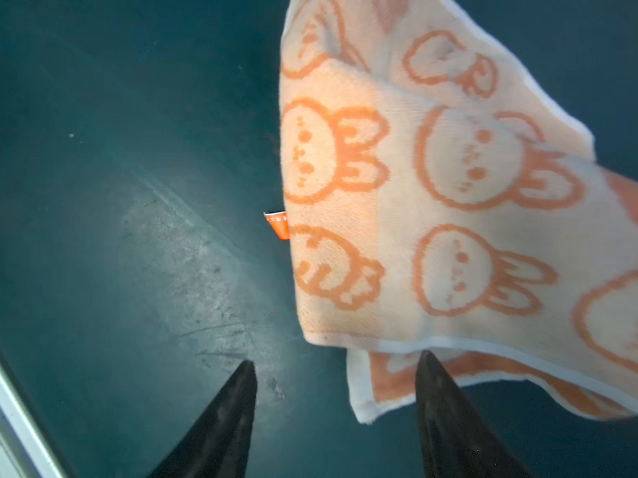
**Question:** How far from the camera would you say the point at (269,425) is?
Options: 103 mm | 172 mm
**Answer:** 172 mm

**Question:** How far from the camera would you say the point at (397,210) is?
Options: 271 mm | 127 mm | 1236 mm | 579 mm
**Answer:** 127 mm

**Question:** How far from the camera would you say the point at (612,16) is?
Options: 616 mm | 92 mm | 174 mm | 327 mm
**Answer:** 174 mm

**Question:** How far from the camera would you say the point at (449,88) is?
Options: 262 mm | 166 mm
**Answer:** 166 mm

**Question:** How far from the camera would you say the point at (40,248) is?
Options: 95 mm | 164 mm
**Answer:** 164 mm

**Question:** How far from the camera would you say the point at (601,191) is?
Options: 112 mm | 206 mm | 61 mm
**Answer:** 112 mm

